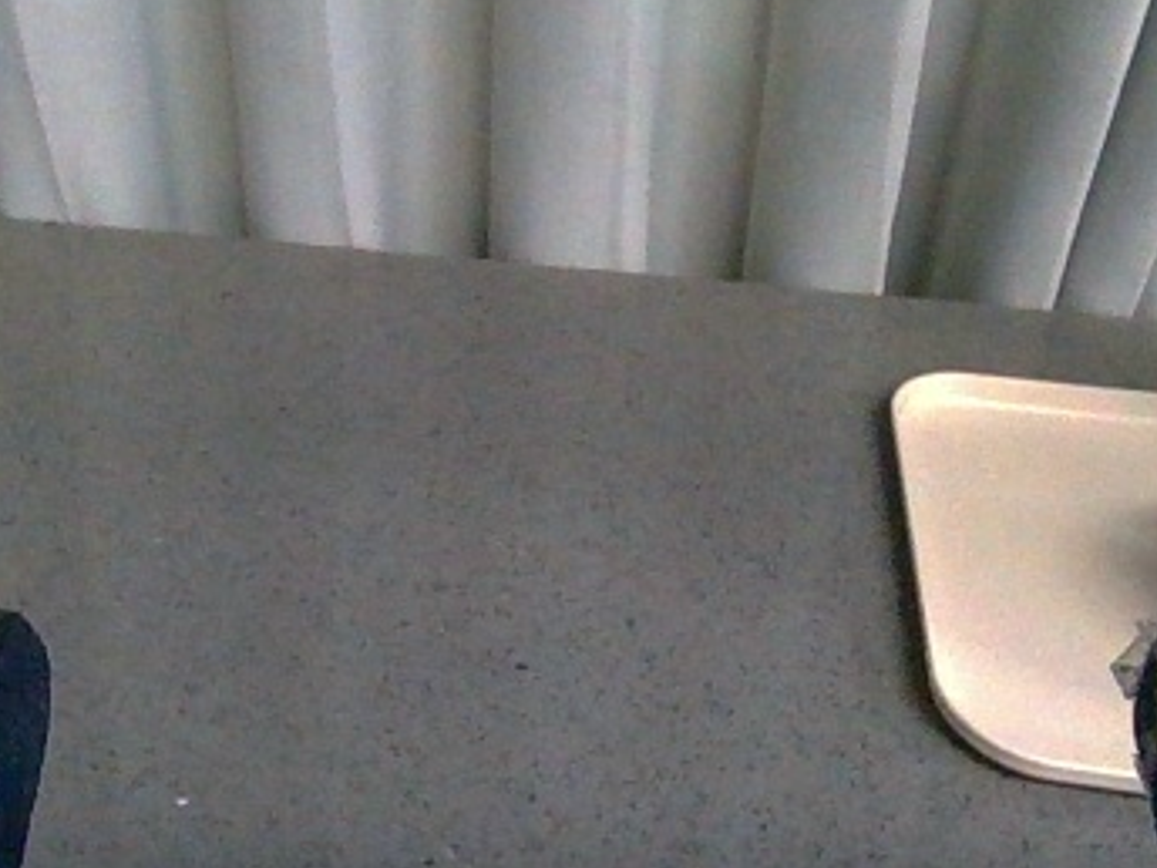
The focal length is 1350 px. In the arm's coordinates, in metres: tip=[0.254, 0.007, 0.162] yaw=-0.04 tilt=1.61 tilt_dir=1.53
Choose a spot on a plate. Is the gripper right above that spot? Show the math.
Plate: pixel (1067, 570)
Where the gripper would land: below the image
Offset right in the image ≈ 0.223 m
Offset up in the image ≈ 0.321 m
Image right, in the arm's axes = (cos(yaw), sin(yaw)) = (cos(-0.04), sin(-0.04)) = (0.999, -0.040)
Image up, in the arm's axes = (-sin(yaw), cos(yaw)) = (0.040, 0.999)
Move = offset right × image right + offset up × image up = 0.223 × (0.999, -0.040) + 0.321 × (0.040, 0.999) = (0.236, 0.312) m
Goal = tip + move = (0.254, 0.007) + (0.236, 0.312) = (0.490, 0.319) m
Length of the move = √(0.236² + 0.312²) = 0.391 m
Lined up (within 0.02 m)? 0.391 ≥ 0.02, so no
